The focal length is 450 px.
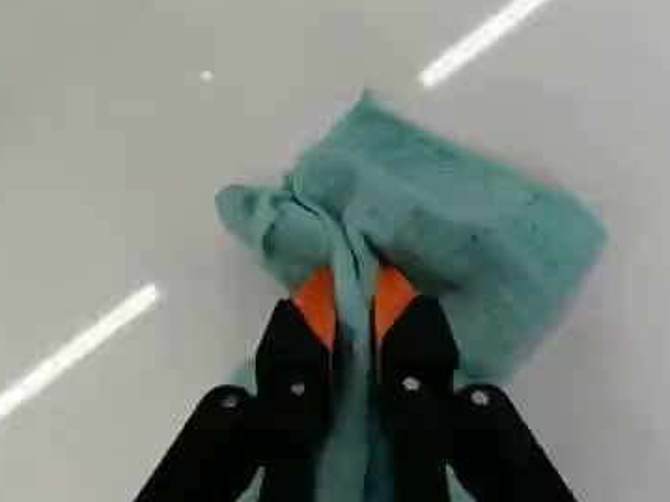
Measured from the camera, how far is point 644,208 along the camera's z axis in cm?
19.6

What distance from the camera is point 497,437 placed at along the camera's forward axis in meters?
0.116

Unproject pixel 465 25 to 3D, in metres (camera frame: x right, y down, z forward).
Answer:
(0.070, -0.121, 0.225)

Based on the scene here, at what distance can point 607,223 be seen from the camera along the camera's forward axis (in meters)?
0.199

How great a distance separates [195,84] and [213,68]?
15 millimetres

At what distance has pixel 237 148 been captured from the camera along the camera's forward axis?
25.3cm

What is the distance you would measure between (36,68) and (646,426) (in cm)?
40.5

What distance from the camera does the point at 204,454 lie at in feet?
0.378

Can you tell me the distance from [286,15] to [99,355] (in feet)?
0.733

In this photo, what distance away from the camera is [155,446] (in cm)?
24.8

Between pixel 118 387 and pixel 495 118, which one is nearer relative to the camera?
pixel 495 118

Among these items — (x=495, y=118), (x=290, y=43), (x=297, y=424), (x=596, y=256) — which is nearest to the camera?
(x=297, y=424)

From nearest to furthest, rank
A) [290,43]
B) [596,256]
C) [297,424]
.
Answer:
1. [297,424]
2. [596,256]
3. [290,43]

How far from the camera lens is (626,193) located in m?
0.198

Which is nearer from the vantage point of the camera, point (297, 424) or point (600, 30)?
point (297, 424)

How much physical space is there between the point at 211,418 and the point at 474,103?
186 millimetres

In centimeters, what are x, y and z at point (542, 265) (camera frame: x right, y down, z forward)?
(9.3, 0.6, 19.8)

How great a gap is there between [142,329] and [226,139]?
117 millimetres

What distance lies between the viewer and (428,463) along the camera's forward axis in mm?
110

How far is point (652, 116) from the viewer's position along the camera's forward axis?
0.649 feet

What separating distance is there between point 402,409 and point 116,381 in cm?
19.3

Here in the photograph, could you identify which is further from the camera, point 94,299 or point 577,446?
point 94,299

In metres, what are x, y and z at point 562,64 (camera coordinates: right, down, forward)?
(0.114, -0.093, 0.211)
